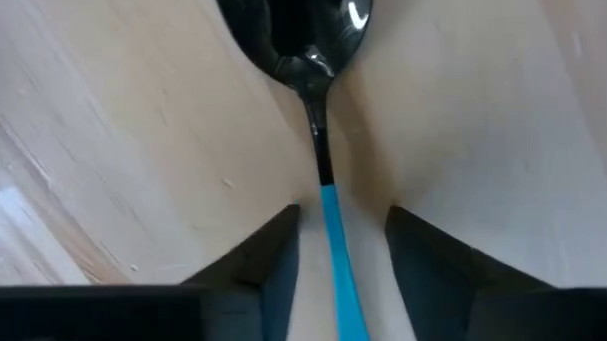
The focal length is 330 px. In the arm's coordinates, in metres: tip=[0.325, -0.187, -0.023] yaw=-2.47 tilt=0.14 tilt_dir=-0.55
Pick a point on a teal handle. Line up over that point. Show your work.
Teal handle: at (341, 273)
Going straight down, the gripper lands at: (350, 222)
Gap right in the image ≈ -0.003 m
Gap up in the image ≈ -0.012 m
Image right, in the arm's axes = (cos(yaw), sin(yaw)) = (cos(-2.47), sin(-2.47)) = (-0.783, -0.622)
Image up, in the arm's axes = (-sin(yaw), cos(yaw)) = (0.622, -0.783)
Move = gap right * image right + gap up * image up = -0.003 * (-0.783, -0.622) + (-0.012) * (0.622, -0.783) = (-0.005, 0.011) m
Goal = tip + move = (0.325, -0.187) + (-0.005, 0.011) = (0.320, -0.176) m
Length of the move = sqrt((-0.005)^2 + 0.011^2) = 0.012 m
Lined up before moving (within 0.02 m)? 0.012 < 0.02, so yes
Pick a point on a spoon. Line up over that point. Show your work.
Spoon: at (317, 133)
Going straight down, the gripper lands at: (350, 222)
Gap right in the image ≈ -0.010 m
Gap up in the image ≈ 0.032 m
Image right, in the arm's axes = (cos(yaw), sin(yaw)) = (cos(-2.47), sin(-2.47)) = (-0.783, -0.622)
Image up, in the arm's axes = (-sin(yaw), cos(yaw)) = (0.622, -0.783)
Move = gap right * image right + gap up * image up = -0.010 * (-0.783, -0.622) + 0.032 * (0.622, -0.783) = (0.028, -0.019) m
Goal = tip + move = (0.325, -0.187) + (0.028, -0.019) = (0.353, -0.206) m
Length of the move = sqrt(0.028^2 + (-0.019)^2) = 0.034 m
Lined up before moving (within 0.02 m)? 0.034 >= 0.02, so no
